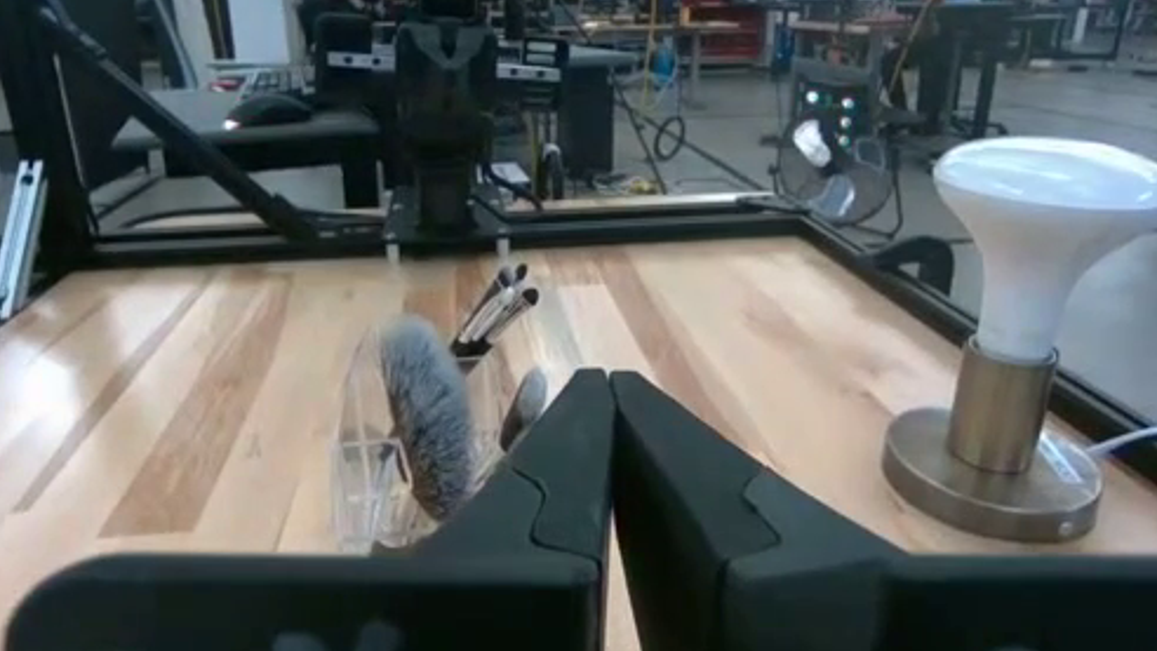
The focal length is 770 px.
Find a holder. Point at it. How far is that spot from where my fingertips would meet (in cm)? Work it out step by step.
Where the fingertips would meet: at (607, 395), depth ≈ 10.9 cm
Holder: at (988, 473), depth ≈ 37.4 cm
Forward = object depth − fingertip depth = 37.4 − 10.9 = 26.5 cm
Right of the fingertips ≈ 21.4 cm
Down from the fingertips ≈ 8.4 cm
Total distance = √(forward² + right² + down²) = √(26.5² + 21.4² + 8.4²) = 35.1 cm
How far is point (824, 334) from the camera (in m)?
0.57
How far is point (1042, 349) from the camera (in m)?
0.35
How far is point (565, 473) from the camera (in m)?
0.07
